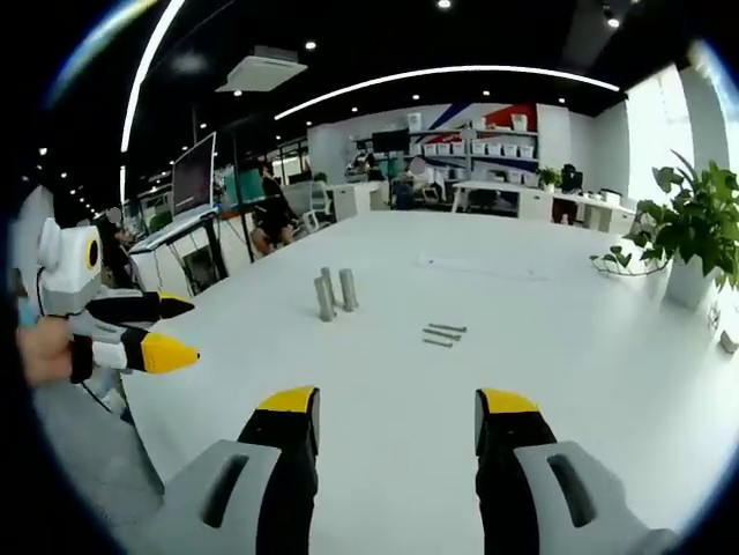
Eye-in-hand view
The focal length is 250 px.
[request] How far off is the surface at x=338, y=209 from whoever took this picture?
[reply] 3.576 m
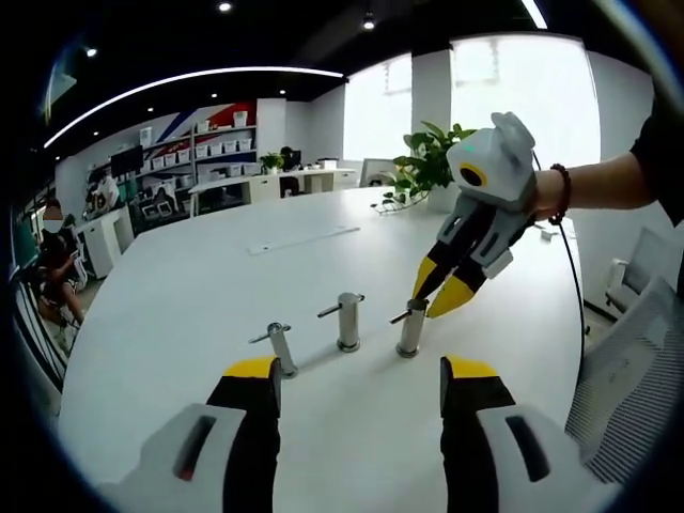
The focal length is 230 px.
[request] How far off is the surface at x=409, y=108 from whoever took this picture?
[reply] 2.709 m
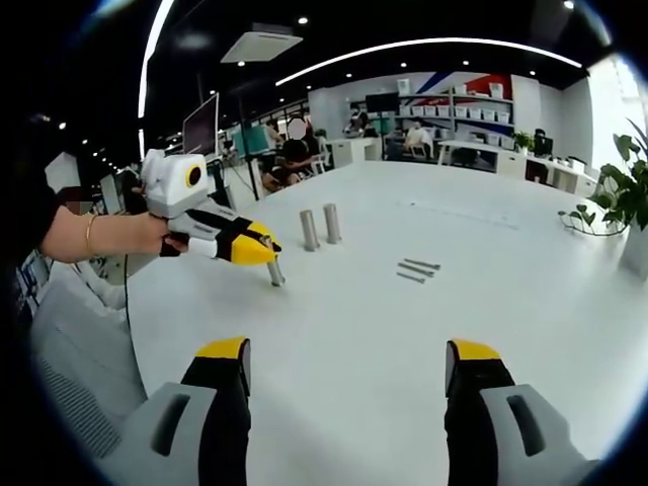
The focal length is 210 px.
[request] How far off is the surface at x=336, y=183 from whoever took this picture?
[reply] 0.719 m
